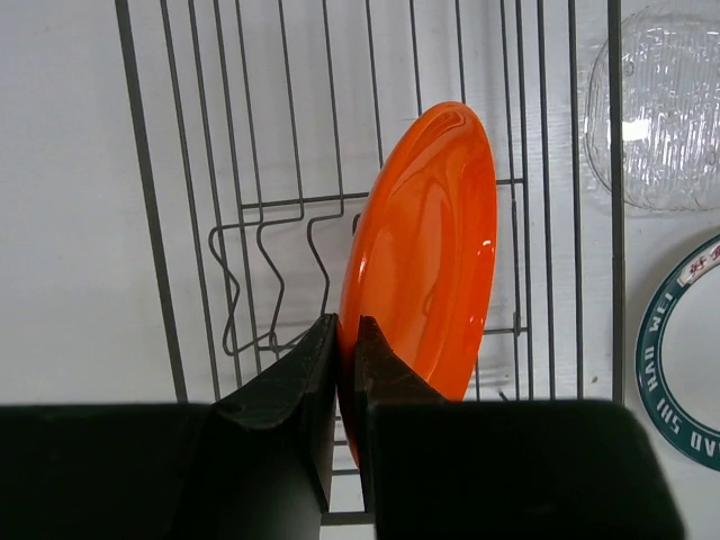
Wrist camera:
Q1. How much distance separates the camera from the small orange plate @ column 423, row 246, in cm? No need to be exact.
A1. 17cm

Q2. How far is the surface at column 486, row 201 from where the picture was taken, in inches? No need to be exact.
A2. 8in

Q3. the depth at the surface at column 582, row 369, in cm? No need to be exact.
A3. 35cm

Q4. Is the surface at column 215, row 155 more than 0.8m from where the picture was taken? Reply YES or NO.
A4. NO

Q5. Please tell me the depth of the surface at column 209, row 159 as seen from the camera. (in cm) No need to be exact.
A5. 34cm

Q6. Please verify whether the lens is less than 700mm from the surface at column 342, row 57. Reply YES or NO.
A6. YES

